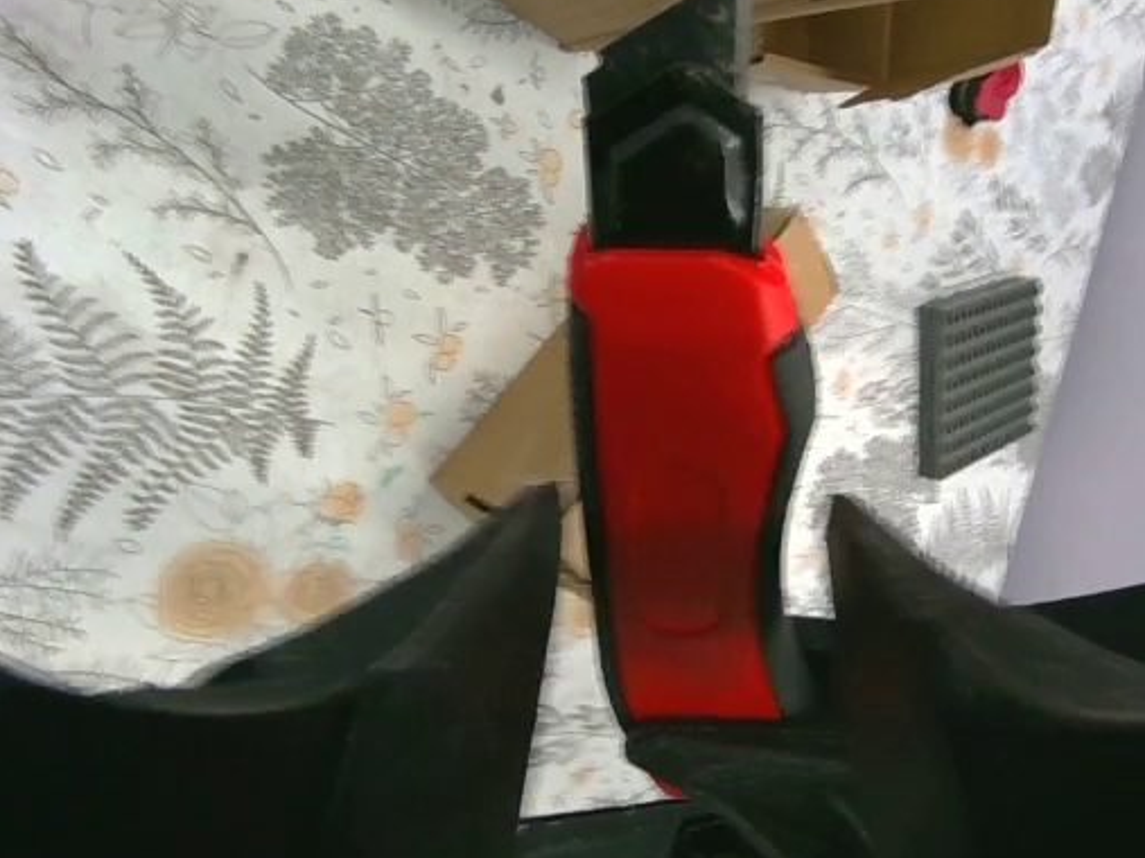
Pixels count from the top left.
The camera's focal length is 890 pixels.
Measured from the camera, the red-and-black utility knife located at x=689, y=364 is 4.2 inches away.
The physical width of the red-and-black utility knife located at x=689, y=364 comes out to 1.1 inches.
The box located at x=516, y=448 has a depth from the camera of 14.7 inches.
